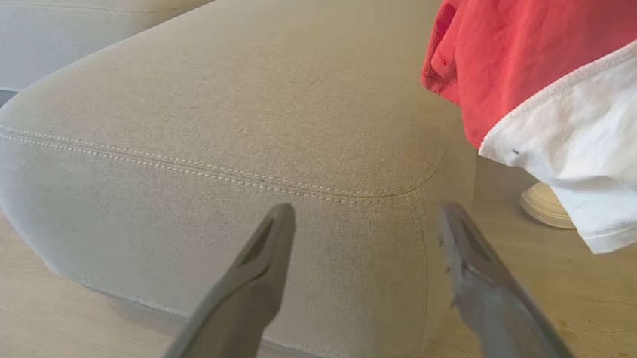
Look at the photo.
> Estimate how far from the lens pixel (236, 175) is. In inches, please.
13.7 in from the camera.
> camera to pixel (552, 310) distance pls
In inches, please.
It's roughly 22.7 in from the lens.
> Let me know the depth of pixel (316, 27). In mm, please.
Somewhere near 538 mm.
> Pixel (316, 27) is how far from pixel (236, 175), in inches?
Estimated: 11.7 in.
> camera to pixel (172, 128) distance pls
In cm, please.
Roughly 38.8 cm.
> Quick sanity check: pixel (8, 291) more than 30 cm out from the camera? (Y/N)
Y
